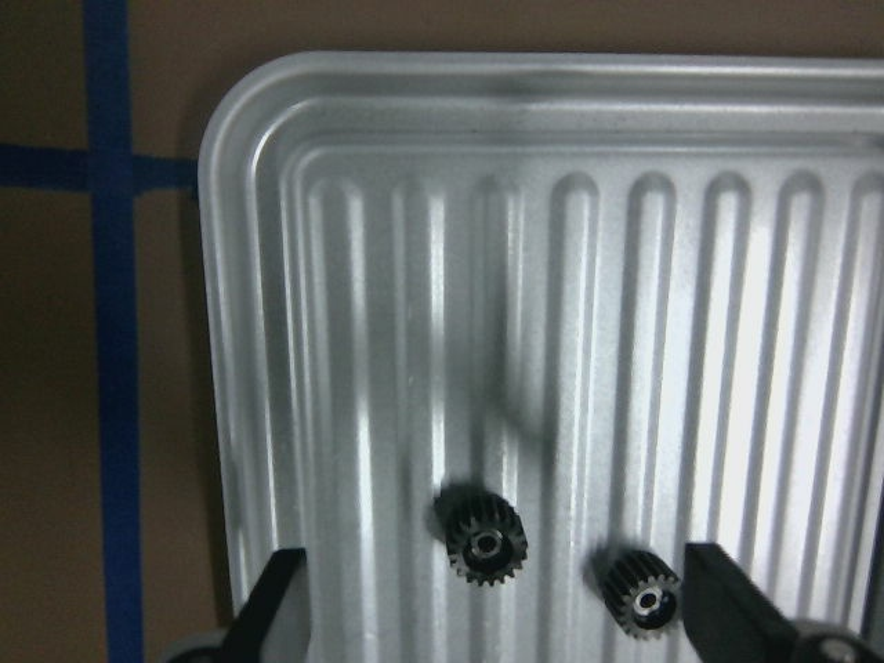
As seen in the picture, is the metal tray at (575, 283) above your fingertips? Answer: yes
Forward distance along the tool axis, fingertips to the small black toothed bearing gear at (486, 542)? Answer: 0.8 in
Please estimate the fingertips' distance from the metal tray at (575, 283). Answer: 3.0 in
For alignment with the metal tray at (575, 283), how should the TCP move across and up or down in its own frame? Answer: right by 0.9 in, then up by 2.7 in
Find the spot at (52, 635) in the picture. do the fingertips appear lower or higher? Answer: higher
